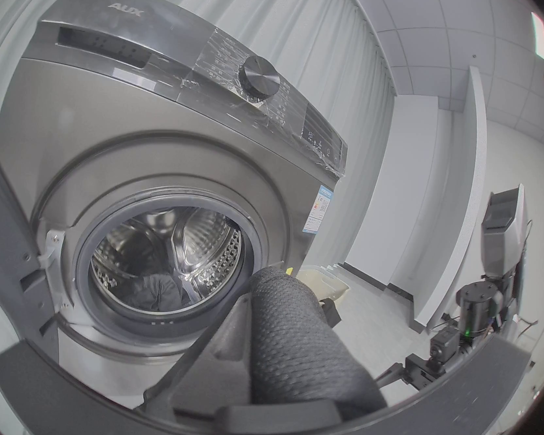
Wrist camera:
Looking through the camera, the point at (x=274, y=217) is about 12.4 in away.
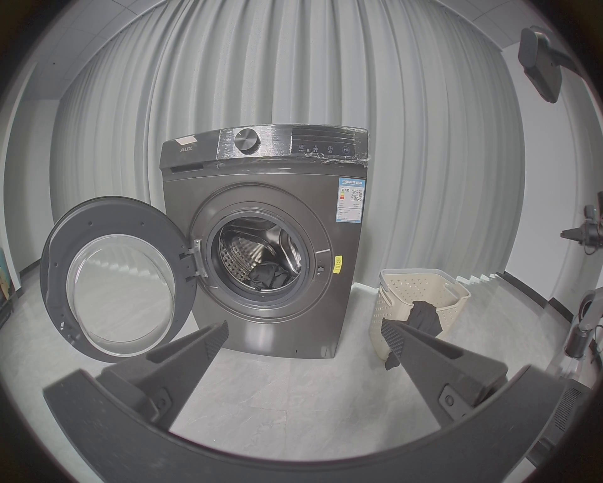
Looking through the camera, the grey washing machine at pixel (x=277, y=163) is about 14.4 in away.
